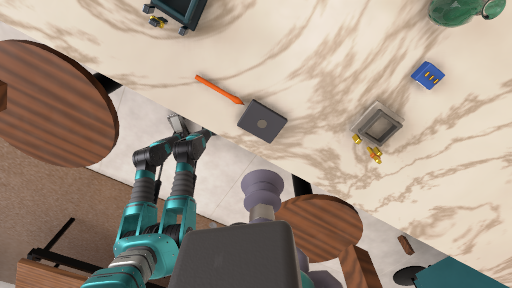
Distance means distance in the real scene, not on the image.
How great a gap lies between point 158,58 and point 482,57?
486mm

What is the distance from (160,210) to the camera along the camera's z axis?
6.179 feet

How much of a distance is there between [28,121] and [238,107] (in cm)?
63.2

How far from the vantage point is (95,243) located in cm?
214.4

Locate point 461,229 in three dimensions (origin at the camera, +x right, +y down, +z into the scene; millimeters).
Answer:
(482, 200, 543)

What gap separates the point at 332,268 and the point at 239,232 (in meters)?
2.626

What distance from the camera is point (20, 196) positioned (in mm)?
1843

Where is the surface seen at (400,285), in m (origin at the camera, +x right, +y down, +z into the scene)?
(1.498, 1.467, 2.403)

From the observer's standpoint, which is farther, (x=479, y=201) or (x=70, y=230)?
(x=70, y=230)

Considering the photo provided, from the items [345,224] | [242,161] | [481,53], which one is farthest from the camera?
[242,161]

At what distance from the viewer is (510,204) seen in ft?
1.631

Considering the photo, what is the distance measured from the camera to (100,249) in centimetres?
219.2

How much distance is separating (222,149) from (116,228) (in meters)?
1.293

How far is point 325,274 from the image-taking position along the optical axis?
85mm

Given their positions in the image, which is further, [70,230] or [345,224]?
[70,230]

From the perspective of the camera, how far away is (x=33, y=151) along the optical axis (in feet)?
2.237

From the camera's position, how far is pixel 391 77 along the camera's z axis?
362mm

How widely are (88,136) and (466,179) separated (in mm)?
914

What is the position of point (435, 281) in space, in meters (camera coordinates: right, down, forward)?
(1.209, 0.926, 1.561)

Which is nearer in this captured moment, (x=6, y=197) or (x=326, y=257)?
(x=326, y=257)

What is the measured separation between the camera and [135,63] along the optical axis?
362 mm

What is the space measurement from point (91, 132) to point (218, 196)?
1251 millimetres

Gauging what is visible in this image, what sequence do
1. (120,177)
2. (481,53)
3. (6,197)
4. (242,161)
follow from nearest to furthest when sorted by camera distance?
1. (481,53)
2. (242,161)
3. (120,177)
4. (6,197)
